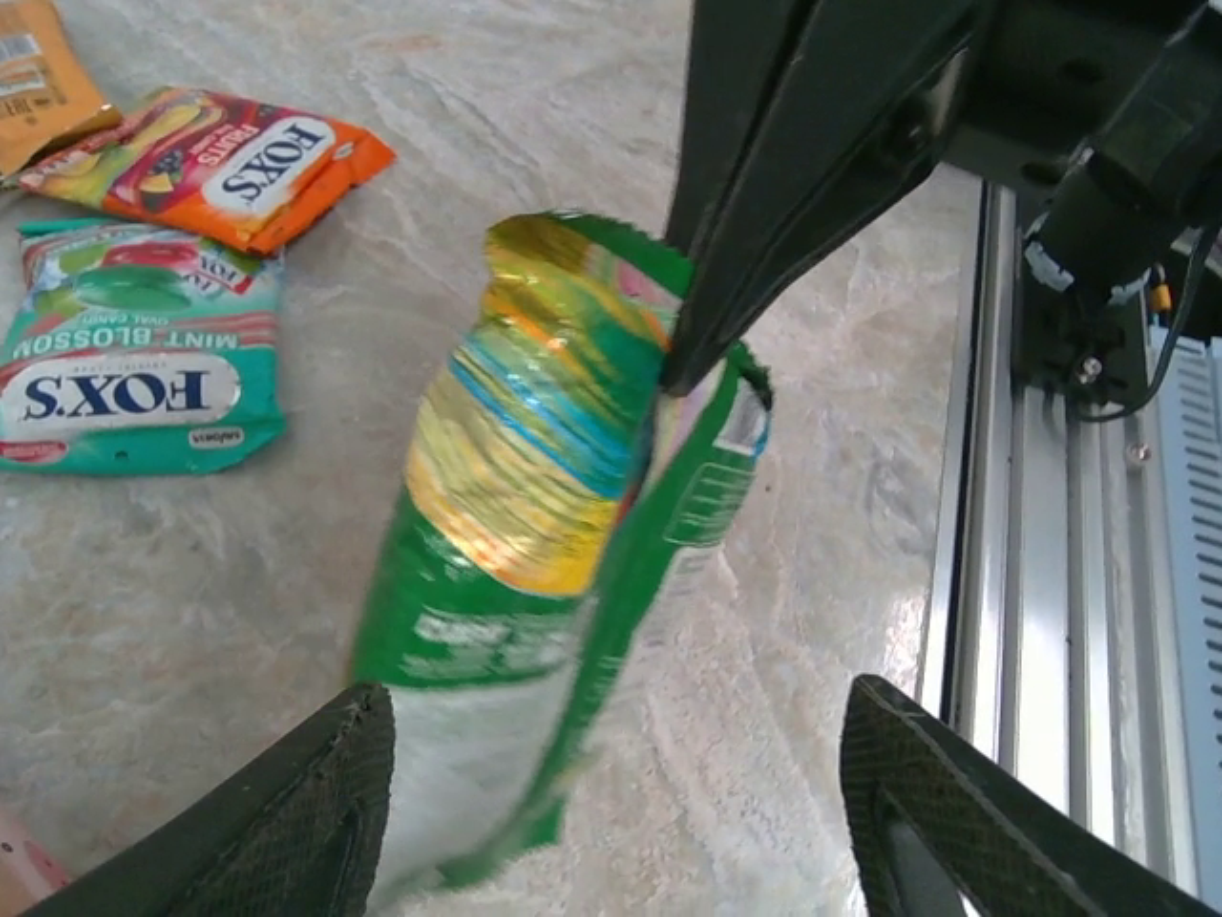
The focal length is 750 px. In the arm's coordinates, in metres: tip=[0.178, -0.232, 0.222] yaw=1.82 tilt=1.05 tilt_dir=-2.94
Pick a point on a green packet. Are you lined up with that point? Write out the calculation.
Green packet: pixel (545, 480)
Spot straight below the gripper: (577, 865)
Offset right in the picture ≈ -0.012 m
Offset up in the picture ≈ 0.039 m
Picture right, in the arm's axes = (cos(yaw), sin(yaw)) = (cos(1.82), sin(1.82)) = (-0.247, 0.969)
Picture up, in the arm's axes = (-sin(yaw), cos(yaw)) = (-0.969, -0.247)
Move = offset right * picture right + offset up * picture up = -0.012 * (-0.247, 0.969) + 0.039 * (-0.969, -0.247) = (-0.035, -0.021) m
New position = tip + move = (0.178, -0.232) + (-0.035, -0.021) = (0.143, -0.253) m
Length of the move = sqrt((-0.035)^2 + (-0.021)^2) = 0.041 m
Lined up (within 0.02 m)? 0.041 >= 0.02, so no
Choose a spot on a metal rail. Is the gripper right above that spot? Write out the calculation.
Metal rail: pixel (1070, 633)
Spot straight below the gripper: (577, 865)
Offset right in the picture ≈ 0.219 m
Offset up in the picture ≈ 0.092 m
Picture right, in the arm's axes = (cos(yaw), sin(yaw)) = (cos(1.82), sin(1.82)) = (-0.247, 0.969)
Picture up, in the arm's axes = (-sin(yaw), cos(yaw)) = (-0.969, -0.247)
Move = offset right * picture right + offset up * picture up = 0.219 * (-0.247, 0.969) + 0.092 * (-0.969, -0.247) = (-0.143, 0.189) m
New position = tip + move = (0.178, -0.232) + (-0.143, 0.189) = (0.035, -0.043) m
Length of the move = sqrt((-0.143)^2 + 0.189^2) = 0.237 m
Lined up (within 0.02 m)? 0.237 >= 0.02, so no
